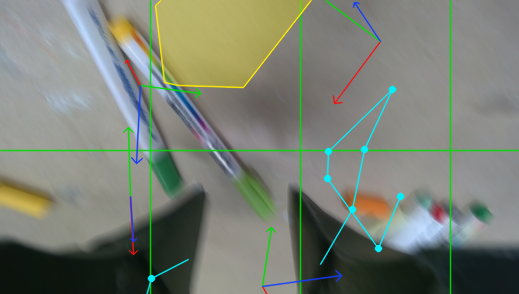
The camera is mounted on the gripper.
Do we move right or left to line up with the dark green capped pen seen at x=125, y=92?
Left
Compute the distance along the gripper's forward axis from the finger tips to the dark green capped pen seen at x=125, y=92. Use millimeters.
25 mm
